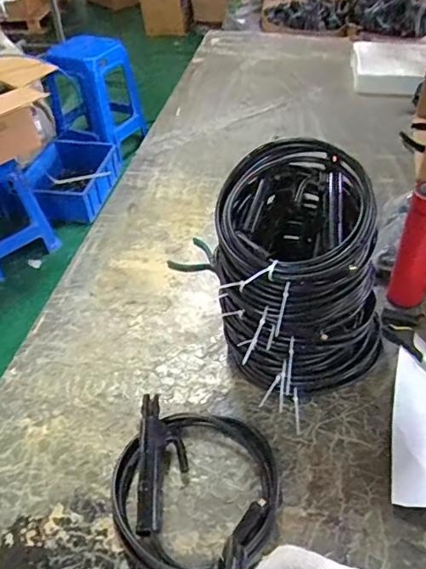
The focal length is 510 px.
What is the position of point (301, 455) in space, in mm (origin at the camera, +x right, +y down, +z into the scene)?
(128, 247, 720)

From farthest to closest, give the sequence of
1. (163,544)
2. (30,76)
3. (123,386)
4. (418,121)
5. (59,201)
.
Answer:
(59,201) → (30,76) → (418,121) → (123,386) → (163,544)

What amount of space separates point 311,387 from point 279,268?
22.7 centimetres

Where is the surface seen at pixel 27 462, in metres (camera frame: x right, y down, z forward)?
(-0.265, 0.255, 0.733)

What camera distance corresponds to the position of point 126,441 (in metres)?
0.746

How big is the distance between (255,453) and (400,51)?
61.88 inches

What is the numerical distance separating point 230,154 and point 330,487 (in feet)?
3.022

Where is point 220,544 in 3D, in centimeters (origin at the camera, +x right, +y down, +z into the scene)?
(0.9, 33.1, 63.4)

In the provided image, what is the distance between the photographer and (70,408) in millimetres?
797

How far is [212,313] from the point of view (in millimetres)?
918

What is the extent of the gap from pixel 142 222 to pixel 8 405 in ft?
1.625

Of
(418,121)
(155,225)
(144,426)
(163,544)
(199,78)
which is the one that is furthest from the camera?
(199,78)

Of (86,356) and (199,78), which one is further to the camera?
(199,78)

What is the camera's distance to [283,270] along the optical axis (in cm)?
65.4

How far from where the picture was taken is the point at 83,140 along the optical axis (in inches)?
105.75

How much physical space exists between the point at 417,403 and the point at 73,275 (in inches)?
26.60

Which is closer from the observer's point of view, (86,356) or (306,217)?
(306,217)

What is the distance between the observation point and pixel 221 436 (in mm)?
747

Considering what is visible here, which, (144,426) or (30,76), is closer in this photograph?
(144,426)

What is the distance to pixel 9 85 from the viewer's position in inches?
78.83

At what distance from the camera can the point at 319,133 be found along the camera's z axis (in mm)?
1469

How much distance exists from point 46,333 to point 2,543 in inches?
14.23

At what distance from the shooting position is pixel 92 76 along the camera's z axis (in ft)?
8.615
